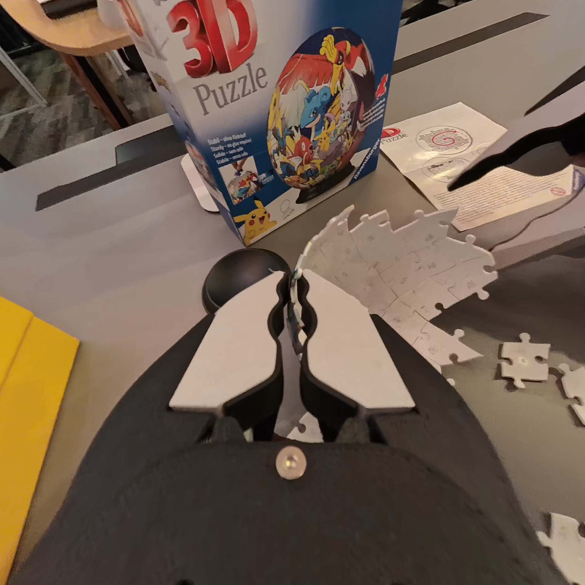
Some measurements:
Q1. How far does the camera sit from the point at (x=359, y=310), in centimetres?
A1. About 9.6 cm.

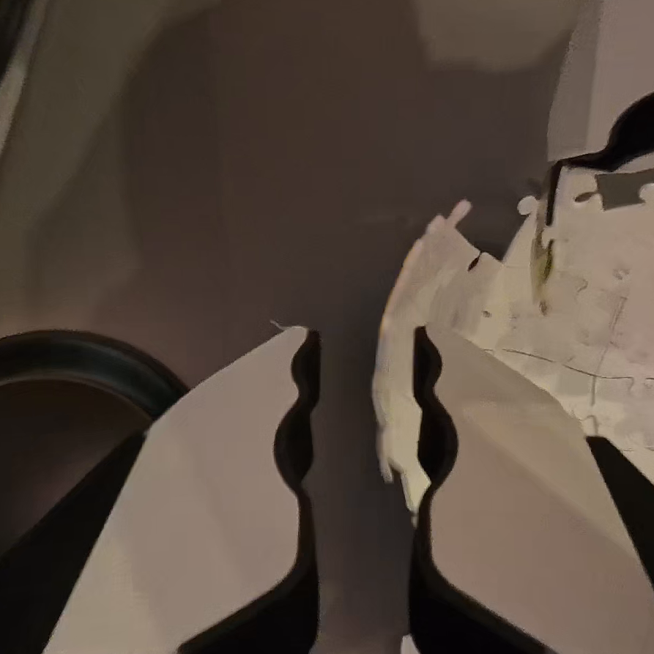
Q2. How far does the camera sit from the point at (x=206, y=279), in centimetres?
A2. About 18.4 cm.

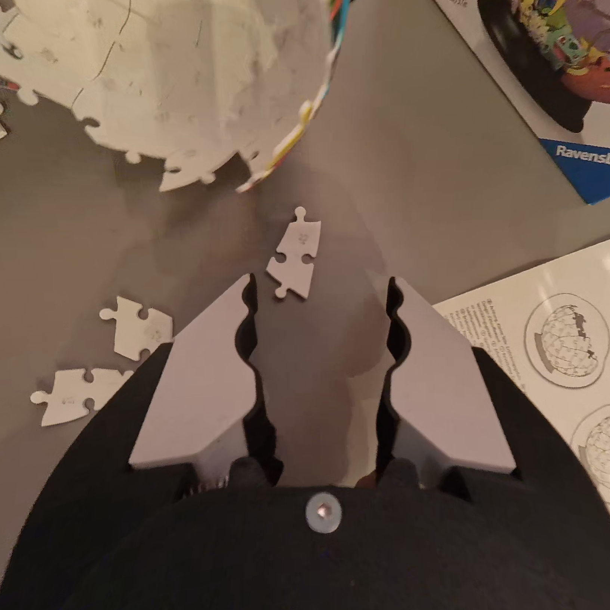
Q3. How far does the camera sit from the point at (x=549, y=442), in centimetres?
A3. About 6.2 cm.

